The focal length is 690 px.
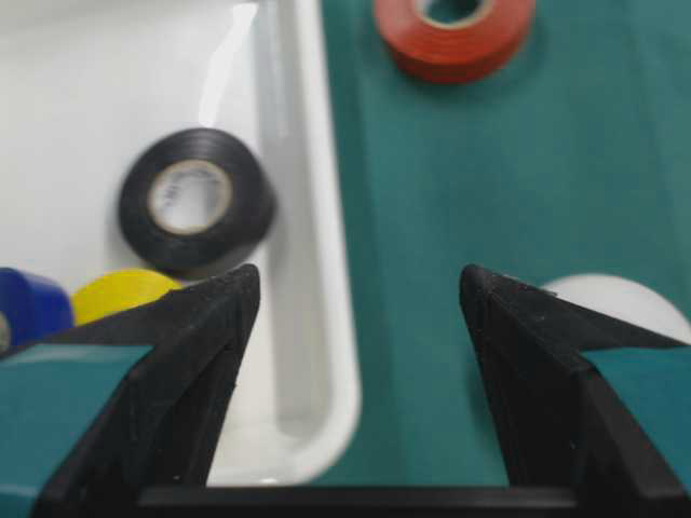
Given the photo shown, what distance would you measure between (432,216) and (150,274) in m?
0.129

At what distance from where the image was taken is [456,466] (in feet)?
0.909

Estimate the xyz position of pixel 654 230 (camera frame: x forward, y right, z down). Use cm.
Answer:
(29.4, 13.7, -1.0)

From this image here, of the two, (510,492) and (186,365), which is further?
(186,365)

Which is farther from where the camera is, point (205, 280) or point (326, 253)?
point (205, 280)

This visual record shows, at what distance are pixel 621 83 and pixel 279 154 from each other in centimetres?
16.4

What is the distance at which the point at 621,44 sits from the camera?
1.066ft

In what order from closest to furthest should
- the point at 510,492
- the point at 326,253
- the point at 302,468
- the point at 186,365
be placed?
the point at 510,492 < the point at 186,365 < the point at 302,468 < the point at 326,253

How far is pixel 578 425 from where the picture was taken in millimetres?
99

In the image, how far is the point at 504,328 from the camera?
0.431ft

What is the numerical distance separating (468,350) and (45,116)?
252 mm

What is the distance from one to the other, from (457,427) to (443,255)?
0.247 feet

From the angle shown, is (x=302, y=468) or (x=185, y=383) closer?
(x=185, y=383)

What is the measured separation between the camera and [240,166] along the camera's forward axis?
314 mm

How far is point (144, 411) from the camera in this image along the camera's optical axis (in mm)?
100

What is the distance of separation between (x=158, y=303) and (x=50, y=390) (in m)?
0.038

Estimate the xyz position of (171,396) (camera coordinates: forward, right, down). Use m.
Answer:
(0.115, -0.027, 0.024)

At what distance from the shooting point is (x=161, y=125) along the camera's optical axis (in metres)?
0.353

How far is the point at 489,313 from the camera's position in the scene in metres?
0.141

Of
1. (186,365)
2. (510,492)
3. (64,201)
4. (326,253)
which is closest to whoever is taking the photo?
(510,492)

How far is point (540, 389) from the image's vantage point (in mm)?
116

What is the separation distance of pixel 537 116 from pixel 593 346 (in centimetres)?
23.8

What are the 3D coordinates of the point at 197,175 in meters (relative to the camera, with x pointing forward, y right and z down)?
(0.327, -0.066, -0.038)
